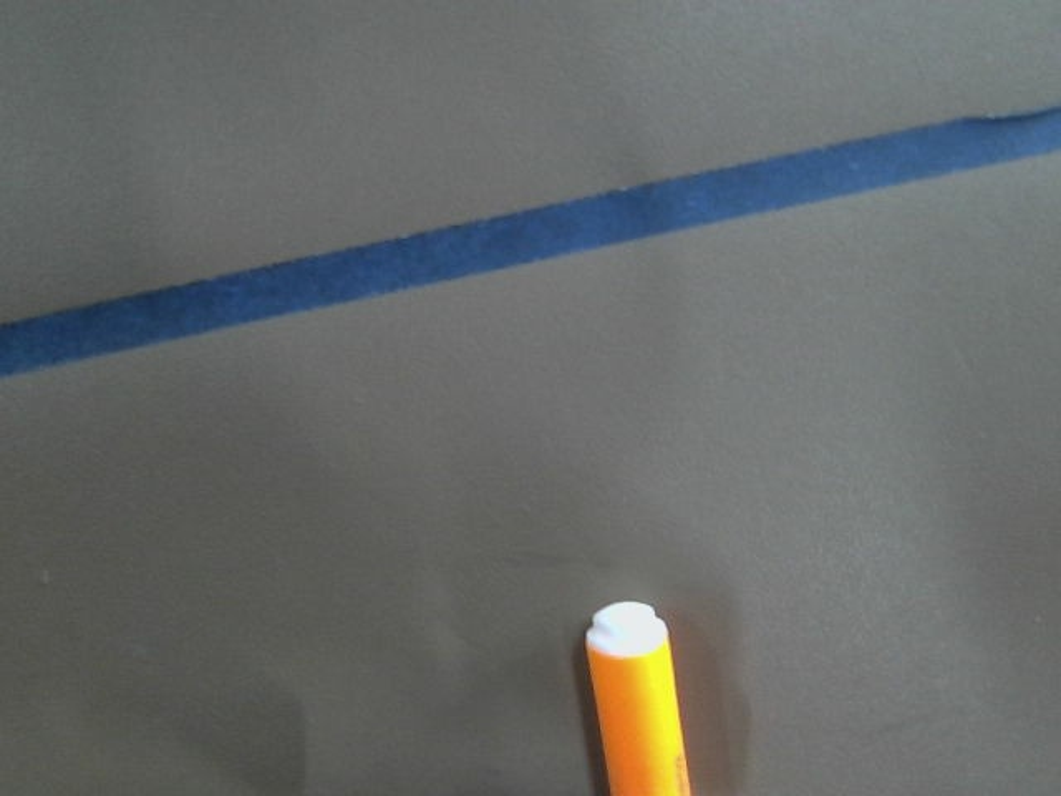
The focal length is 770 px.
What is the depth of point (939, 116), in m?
0.15
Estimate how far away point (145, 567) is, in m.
0.15
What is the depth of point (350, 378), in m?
0.15
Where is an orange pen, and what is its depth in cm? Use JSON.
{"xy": [627, 645], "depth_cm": 14.8}
